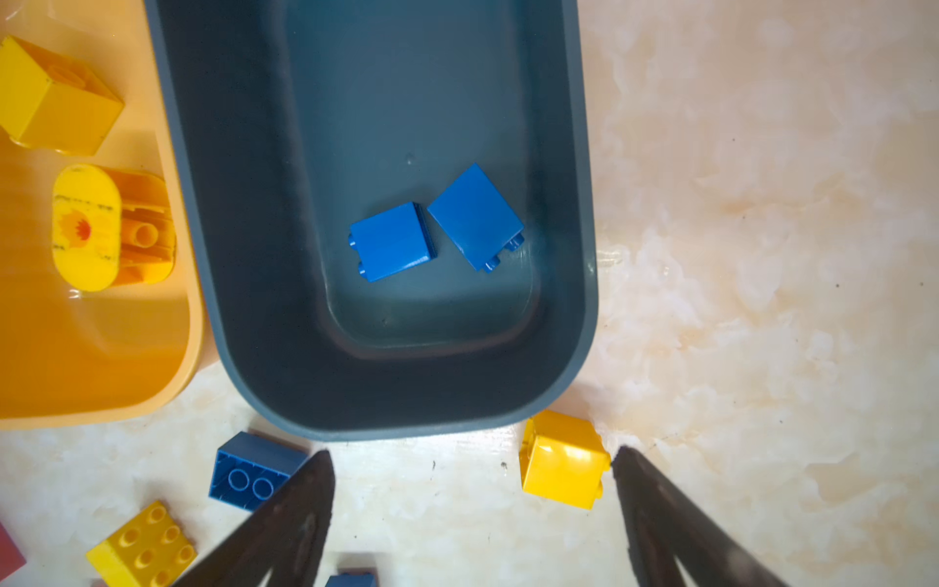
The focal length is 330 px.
Is the blue brick at <474, 214> too wide to go between the gripper's fingers at their full opening of 1.3 cm? Write 1 for yes and 0 for no. 1
what's the camera-frame offset from the small yellow brick at <562, 455> to the blue brick at <474, 214> (left/right, up/down, forward/back)? Give it in centimeters. Count left and down and forward as positive. (+4.7, -11.7, -1.4)
